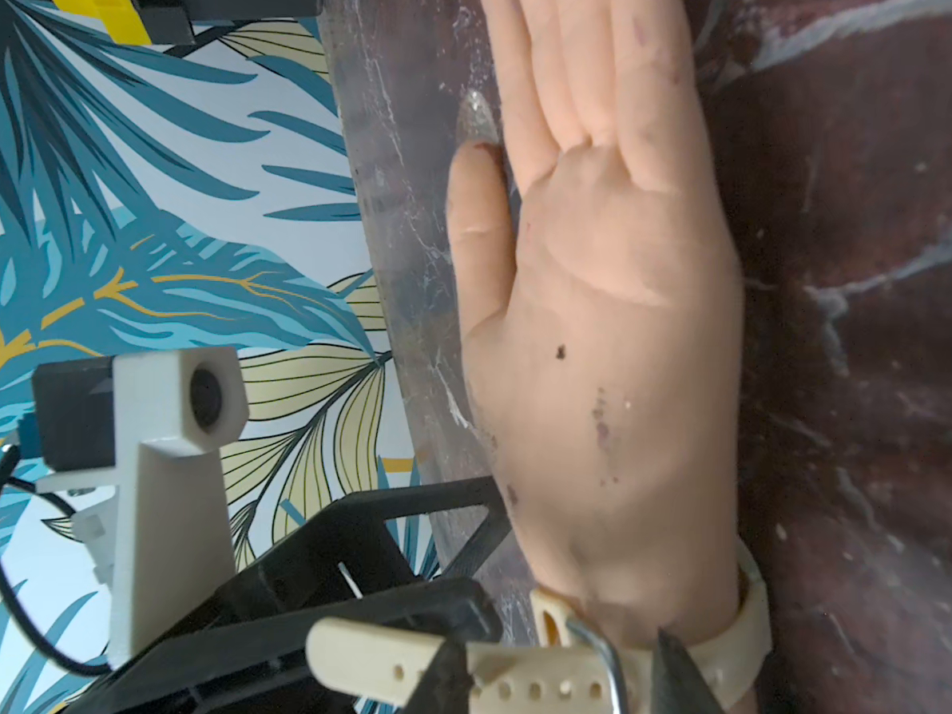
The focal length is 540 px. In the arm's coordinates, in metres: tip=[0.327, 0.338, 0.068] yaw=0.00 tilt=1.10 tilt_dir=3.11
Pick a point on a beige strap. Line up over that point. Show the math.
Beige strap: pixel (544, 690)
Spot straight below the gripper: (629, 631)
Gap right in the picture ≈ -0.002 m
Gap up in the picture ≈ -0.009 m
Picture right, in the arm's axes = (cos(yaw), sin(yaw)) = (cos(0.00), sin(0.00)) = (1.000, 0.000)
Picture up, in the arm's axes = (-sin(yaw), cos(yaw)) = (0.000, 1.000)
Move = gap right × picture right + gap up × picture up = -0.002 × (1.000, 0.000) + (-0.009) × (0.000, 1.000) = (-0.002, -0.009) m
Goal = tip + move = (0.327, 0.338) + (-0.002, -0.009) = (0.325, 0.329) m
Length of the move = √((-0.002)² + (-0.009)²) = 0.009 m
Lined up already (within 0.02 m)? 0.009 < 0.02, so yes
